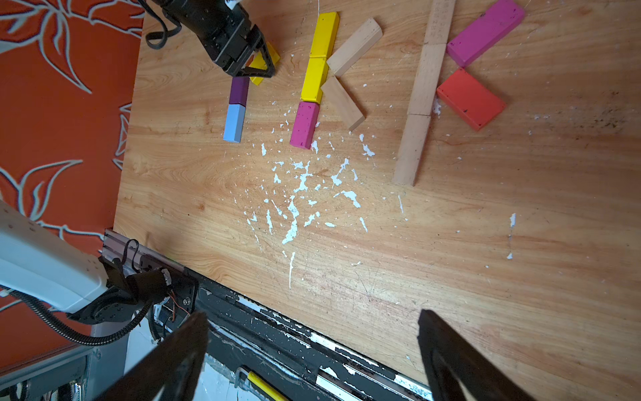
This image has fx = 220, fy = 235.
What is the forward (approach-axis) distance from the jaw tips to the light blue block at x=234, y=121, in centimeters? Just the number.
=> 34.6
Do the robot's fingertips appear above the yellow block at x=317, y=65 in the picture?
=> no
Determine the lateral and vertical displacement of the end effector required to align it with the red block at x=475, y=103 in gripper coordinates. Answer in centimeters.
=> 16.4 to the right, 6.4 up
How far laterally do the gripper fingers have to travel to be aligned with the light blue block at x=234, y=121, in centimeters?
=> 14.4 to the left
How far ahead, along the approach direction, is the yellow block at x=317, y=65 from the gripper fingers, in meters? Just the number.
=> 0.307
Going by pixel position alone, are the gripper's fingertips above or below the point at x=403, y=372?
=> above
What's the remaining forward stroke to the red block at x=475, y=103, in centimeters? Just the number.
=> 18.6
